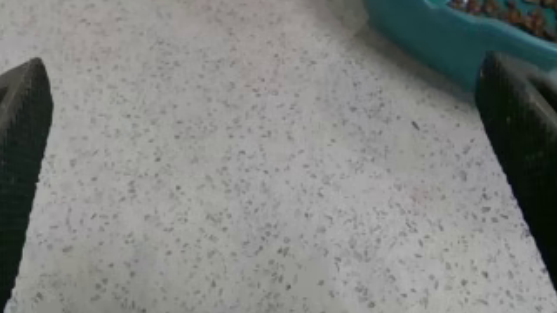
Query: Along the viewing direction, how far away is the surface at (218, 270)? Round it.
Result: About 11 inches.
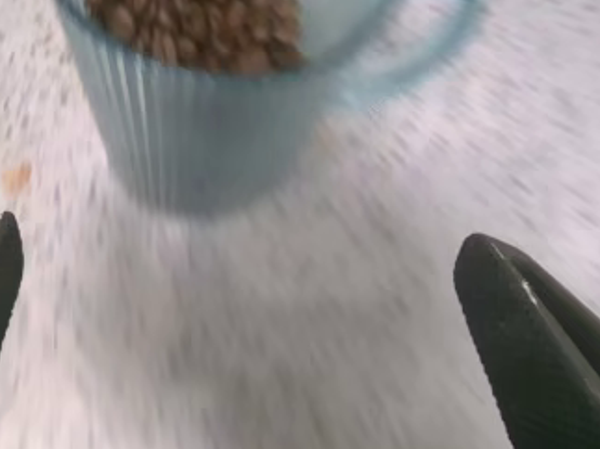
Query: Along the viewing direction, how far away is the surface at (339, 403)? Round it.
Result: About 9 inches.
